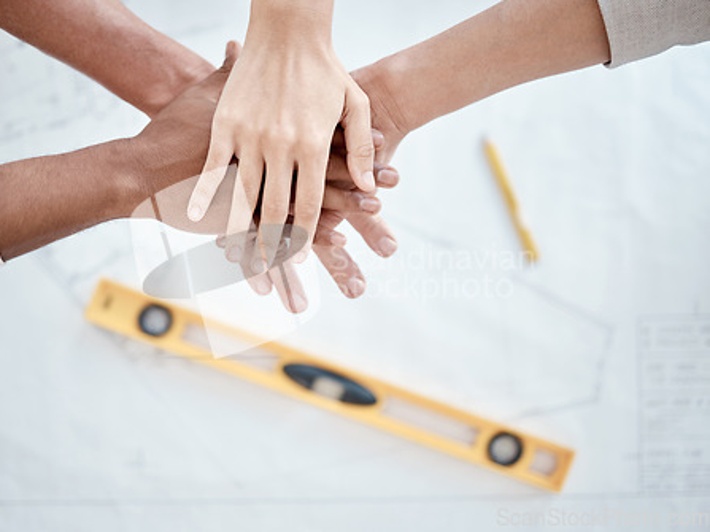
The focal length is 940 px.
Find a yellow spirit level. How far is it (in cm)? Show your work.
Position in the image: (334, 389)
Edges: (91, 304), (567, 470)
Apparent size = √((567 − 91)² + (470 − 304)²) = 504 px
True size ≈ 58.5 cm
Distance from the camera = focal length × true size ÷ apparent size = 940 × 58.5 ÷ 504 = 109.1 cm
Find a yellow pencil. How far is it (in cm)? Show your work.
Position in the image: (510, 202)
Edges: (485, 138), (534, 261)
Apparent size = √((534 − 485)² + (261 − 138)²) = 132 px
True size ≈ 15.6 cm
Distance from the camera = focal length × true size ÷ apparent size = 940 × 15.6 ÷ 132 = 111.1 cm
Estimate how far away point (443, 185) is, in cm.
111.8
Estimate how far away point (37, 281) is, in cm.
111.2
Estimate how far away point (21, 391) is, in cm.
110.2
